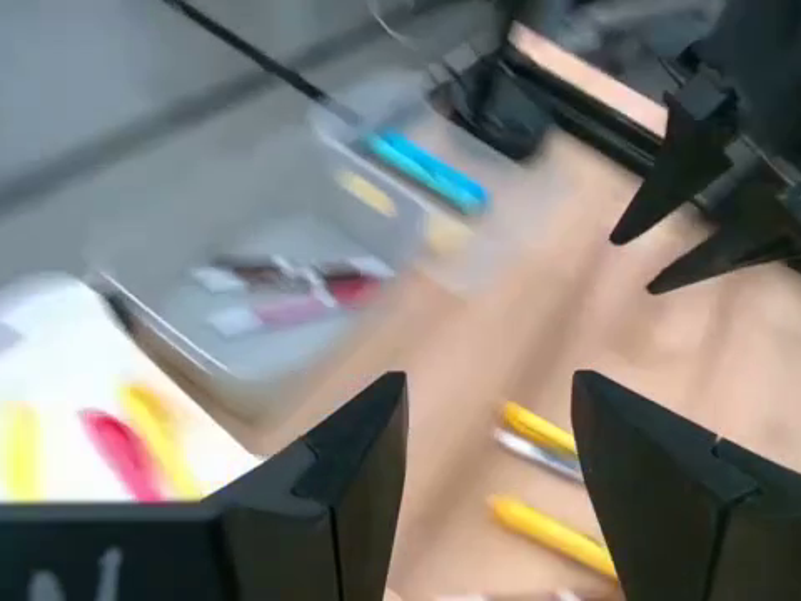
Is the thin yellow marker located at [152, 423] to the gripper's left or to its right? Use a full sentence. The lateral correction needed for the thin yellow marker located at [152, 423] is to the left.
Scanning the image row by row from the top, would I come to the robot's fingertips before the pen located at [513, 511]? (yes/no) Yes.
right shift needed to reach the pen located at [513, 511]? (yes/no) yes
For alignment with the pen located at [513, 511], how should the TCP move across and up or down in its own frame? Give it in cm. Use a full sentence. Aligning the claw with the pen located at [513, 511] in the gripper's own frame takes 3.5cm to the right and 19.7cm down.
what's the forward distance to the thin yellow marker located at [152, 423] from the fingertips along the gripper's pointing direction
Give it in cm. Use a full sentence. Counting only the direction the gripper points, the thin yellow marker located at [152, 423] is ahead of the jaw tips by 19.7cm.
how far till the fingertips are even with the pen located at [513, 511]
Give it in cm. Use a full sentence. The axial distance from the jaws to the pen located at [513, 511] is 19.6cm.
